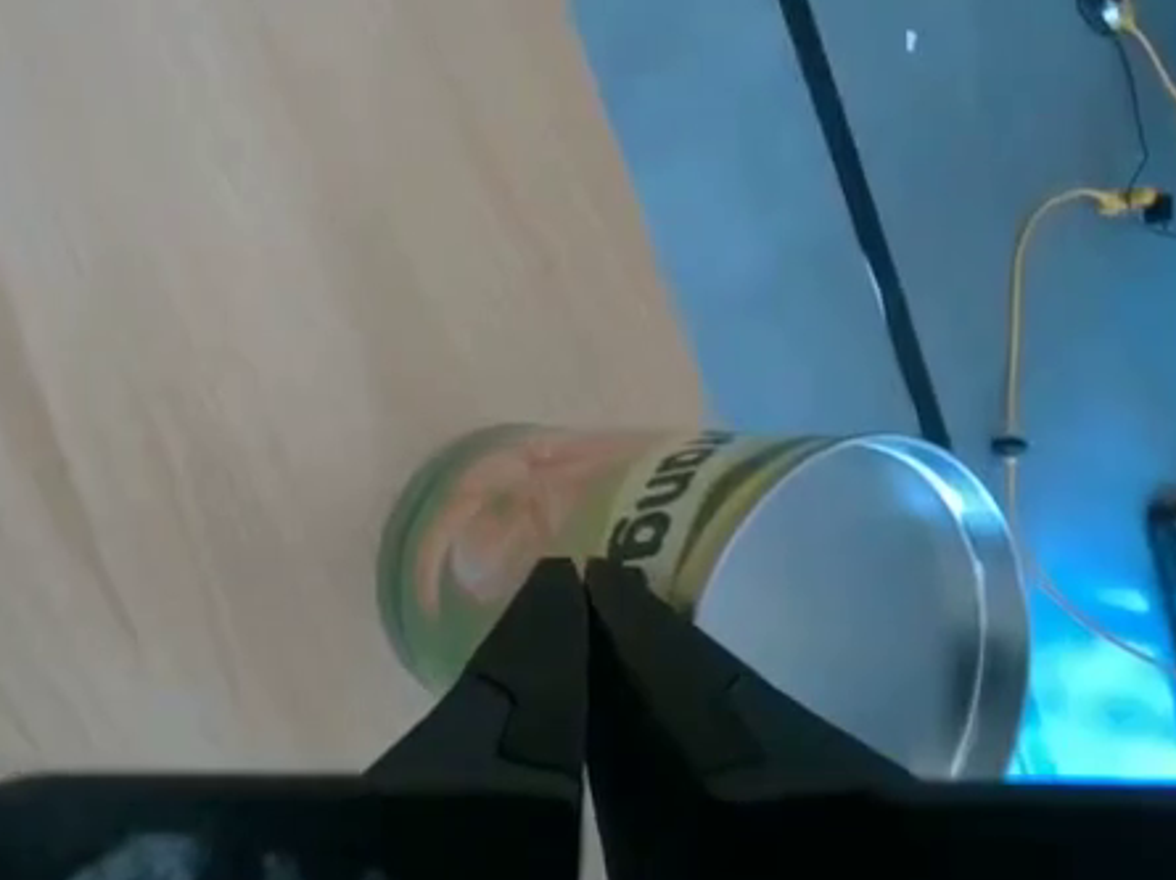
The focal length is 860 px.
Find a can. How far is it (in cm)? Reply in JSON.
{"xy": [823, 548], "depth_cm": 12.3}
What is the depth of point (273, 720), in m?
0.174
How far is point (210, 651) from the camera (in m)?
0.168
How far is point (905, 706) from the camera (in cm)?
13.2
